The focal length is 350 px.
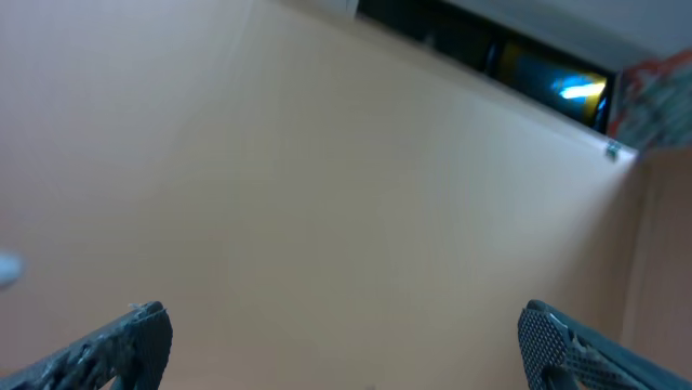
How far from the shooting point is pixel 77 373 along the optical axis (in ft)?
0.21

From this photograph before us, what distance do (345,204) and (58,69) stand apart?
512 millimetres

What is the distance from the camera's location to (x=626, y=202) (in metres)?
0.90

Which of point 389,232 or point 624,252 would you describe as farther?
point 624,252

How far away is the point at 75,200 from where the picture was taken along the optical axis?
0.55 metres

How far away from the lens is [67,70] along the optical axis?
544 mm

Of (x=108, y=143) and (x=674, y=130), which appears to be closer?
(x=108, y=143)

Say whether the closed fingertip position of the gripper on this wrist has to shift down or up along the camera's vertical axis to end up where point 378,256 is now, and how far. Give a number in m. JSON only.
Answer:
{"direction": "down", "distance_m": 0.087}

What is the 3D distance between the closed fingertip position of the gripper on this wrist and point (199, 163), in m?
0.57

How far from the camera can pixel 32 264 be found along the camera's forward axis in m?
0.54

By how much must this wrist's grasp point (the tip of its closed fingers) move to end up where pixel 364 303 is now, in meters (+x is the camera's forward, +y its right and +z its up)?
(0.607, 0.035, -0.182)

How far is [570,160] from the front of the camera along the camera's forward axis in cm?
84.1

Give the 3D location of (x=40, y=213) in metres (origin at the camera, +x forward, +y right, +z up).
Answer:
(0.538, -0.476, -0.028)

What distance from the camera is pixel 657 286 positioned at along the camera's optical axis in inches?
34.37

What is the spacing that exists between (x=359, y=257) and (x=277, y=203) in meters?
0.19

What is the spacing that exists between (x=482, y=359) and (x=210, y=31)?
2.864 feet

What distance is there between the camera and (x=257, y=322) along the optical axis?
643 mm

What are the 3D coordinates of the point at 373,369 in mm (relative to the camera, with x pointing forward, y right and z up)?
(717, 52, -356)

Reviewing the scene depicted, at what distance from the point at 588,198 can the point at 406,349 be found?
585 millimetres

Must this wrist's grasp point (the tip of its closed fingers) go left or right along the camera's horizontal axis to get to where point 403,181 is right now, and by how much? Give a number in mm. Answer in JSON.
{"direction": "right", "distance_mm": 114}

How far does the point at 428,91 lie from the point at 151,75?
0.51 meters

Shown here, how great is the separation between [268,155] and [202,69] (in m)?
0.18

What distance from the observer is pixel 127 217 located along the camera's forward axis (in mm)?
572

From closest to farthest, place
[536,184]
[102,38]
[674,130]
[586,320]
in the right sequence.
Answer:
[102,38] < [536,184] < [586,320] < [674,130]

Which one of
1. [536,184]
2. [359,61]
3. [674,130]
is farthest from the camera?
[674,130]

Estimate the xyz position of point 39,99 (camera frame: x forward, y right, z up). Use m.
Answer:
(0.535, -0.475, 0.149)

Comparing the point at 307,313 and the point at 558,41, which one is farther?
the point at 558,41
